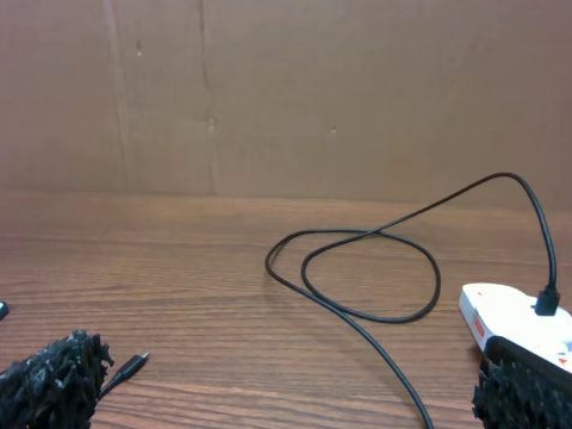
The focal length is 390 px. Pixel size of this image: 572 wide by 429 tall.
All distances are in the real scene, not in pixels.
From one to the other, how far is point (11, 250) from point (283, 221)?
0.352m

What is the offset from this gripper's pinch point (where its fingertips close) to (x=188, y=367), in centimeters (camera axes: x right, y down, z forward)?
(-8.2, 9.3, 22.8)

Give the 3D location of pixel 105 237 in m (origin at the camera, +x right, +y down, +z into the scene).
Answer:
(-0.240, 0.031, 0.520)

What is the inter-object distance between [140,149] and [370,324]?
46.6 cm

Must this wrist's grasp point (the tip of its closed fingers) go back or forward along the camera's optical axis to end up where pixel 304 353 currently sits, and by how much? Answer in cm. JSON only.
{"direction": "forward", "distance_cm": 24.2}

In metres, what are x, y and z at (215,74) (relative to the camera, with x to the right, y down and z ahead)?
(-0.105, -0.208, 0.576)

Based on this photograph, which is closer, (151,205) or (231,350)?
(231,350)

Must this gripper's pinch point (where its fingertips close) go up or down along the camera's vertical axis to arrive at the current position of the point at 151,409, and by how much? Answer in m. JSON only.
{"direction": "down", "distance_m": 0.110}

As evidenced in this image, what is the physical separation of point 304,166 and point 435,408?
0.409m

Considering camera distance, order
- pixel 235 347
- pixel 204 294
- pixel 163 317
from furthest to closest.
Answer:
pixel 204 294 > pixel 163 317 > pixel 235 347

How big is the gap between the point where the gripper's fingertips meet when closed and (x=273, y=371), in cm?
24.5

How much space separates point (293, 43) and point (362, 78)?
0.111 m

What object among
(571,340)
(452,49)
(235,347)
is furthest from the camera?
(452,49)

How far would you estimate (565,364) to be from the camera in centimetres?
27.1

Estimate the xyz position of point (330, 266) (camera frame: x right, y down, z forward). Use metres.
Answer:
(0.053, 0.061, 0.459)

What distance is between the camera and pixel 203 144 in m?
0.621

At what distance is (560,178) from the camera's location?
0.587 meters

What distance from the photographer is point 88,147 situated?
64.2cm

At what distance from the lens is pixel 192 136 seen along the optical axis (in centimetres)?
61.8

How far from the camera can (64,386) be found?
0.080 m

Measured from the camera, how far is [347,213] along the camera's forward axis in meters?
0.589

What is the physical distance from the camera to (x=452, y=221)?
0.568m

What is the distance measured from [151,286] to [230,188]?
26.0 centimetres

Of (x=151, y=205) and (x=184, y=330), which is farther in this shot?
(x=151, y=205)

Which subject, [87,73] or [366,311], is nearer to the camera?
[366,311]

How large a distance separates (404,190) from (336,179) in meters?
0.111

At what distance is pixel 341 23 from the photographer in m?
0.531
